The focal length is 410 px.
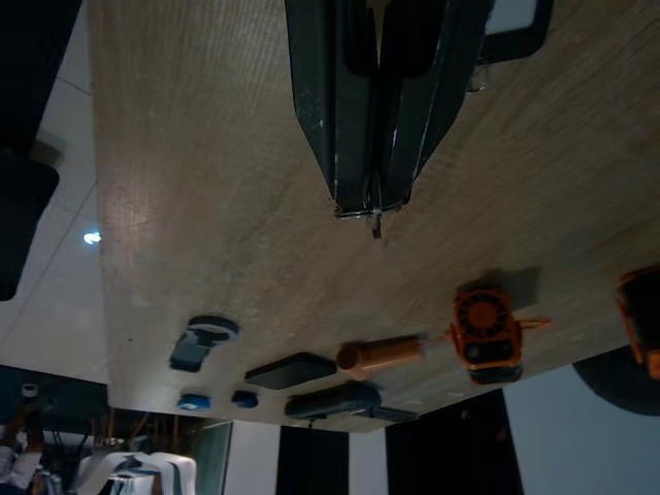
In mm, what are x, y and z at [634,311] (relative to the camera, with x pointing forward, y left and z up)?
(410, -289, -58)

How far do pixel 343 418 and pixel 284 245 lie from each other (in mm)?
687

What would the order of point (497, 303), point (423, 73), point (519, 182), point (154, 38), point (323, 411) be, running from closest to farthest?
point (423, 73)
point (154, 38)
point (519, 182)
point (497, 303)
point (323, 411)

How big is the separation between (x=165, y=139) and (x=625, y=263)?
429mm

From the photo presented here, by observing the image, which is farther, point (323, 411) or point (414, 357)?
point (323, 411)

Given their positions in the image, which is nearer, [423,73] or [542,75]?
[423,73]

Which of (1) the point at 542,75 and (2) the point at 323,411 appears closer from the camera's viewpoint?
(1) the point at 542,75

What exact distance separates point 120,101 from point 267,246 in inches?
6.83

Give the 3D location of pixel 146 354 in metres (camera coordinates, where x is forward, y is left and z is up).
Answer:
(0.623, 0.304, -0.155)

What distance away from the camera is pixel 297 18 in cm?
6.1

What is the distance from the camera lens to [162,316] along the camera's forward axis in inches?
19.91

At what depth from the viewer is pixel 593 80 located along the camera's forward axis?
0.785 ft

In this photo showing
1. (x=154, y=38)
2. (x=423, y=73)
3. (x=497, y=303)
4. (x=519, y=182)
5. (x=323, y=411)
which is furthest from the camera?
(x=323, y=411)

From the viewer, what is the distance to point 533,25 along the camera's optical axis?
0.208m

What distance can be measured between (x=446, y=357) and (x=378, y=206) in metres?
0.578

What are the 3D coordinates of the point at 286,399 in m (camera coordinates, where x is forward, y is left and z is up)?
(0.832, 0.117, -0.298)

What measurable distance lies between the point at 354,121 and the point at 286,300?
414mm

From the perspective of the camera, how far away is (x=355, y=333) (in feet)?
1.824

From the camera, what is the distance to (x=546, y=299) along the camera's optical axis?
472 mm

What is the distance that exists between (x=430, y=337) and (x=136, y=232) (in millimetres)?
392

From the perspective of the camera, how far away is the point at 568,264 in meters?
0.411

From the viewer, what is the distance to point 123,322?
1.714 feet

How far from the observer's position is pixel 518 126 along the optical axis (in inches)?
10.47
